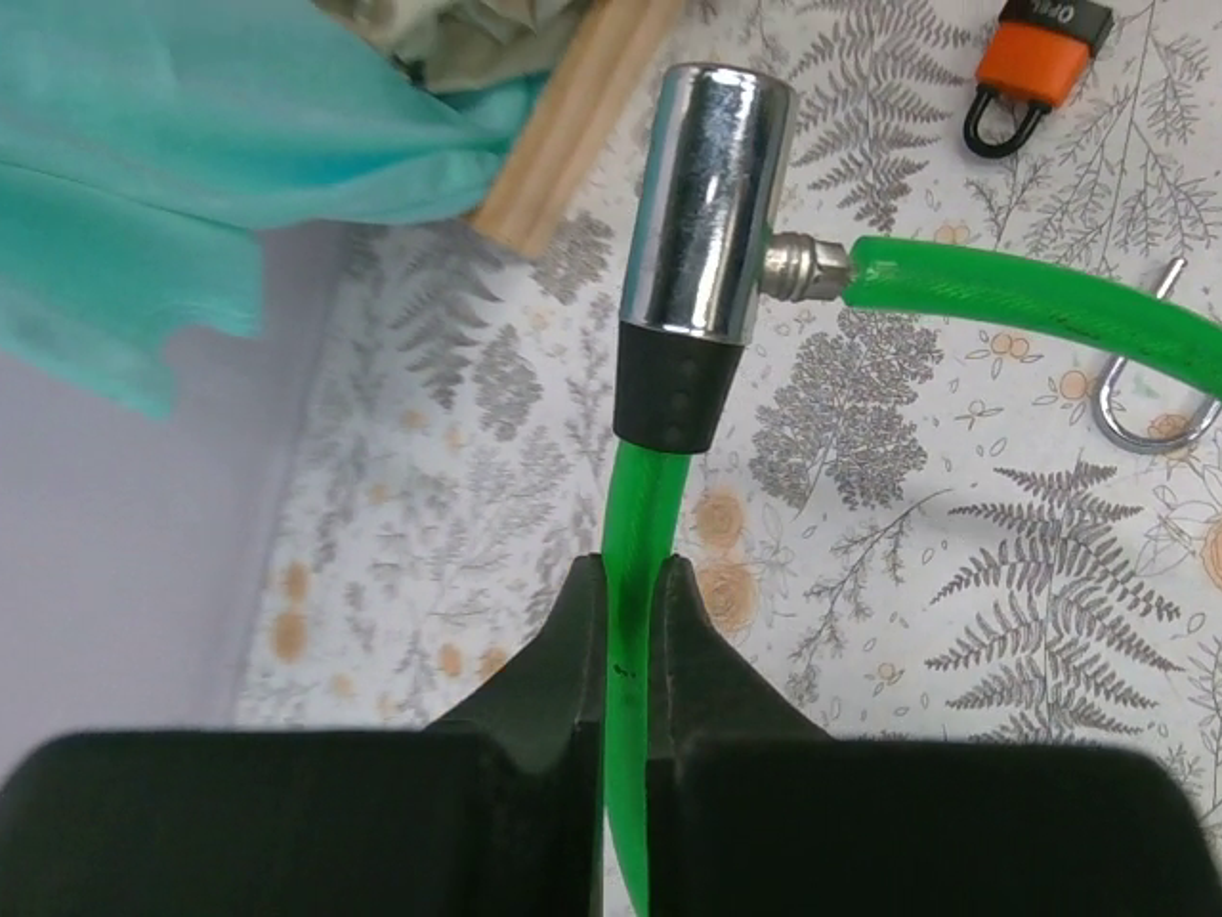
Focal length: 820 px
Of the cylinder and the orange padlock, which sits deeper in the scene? The orange padlock.
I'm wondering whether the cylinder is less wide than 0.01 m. No.
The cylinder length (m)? 0.038 m.
